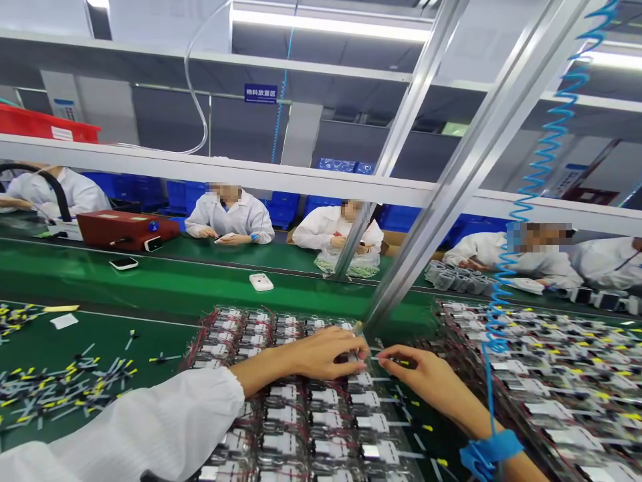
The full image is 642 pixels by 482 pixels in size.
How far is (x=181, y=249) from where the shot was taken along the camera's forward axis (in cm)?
89.9

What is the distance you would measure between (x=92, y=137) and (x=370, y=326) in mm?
936

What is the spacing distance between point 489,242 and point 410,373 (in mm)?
1461

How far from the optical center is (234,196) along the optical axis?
1050 millimetres

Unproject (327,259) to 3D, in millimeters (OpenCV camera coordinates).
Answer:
(23, 104, 905)

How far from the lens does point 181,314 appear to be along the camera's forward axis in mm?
613

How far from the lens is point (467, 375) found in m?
0.39

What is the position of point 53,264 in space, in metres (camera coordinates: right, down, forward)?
(-1.285, 0.151, 0.806)

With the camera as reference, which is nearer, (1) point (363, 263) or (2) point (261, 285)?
(2) point (261, 285)

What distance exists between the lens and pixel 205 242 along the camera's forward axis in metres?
1.02

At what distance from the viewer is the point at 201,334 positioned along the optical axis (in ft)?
1.12

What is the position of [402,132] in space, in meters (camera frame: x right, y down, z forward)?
(0.205, -0.371, 0.599)

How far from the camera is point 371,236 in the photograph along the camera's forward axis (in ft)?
4.02

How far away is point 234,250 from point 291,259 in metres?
0.31

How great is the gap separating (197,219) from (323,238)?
2.353ft

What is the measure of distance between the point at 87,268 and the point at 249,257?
2.555 feet

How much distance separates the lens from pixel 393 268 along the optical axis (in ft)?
1.43

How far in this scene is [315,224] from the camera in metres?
1.14

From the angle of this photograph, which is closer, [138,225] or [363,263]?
[138,225]

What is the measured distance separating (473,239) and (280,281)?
133.0cm
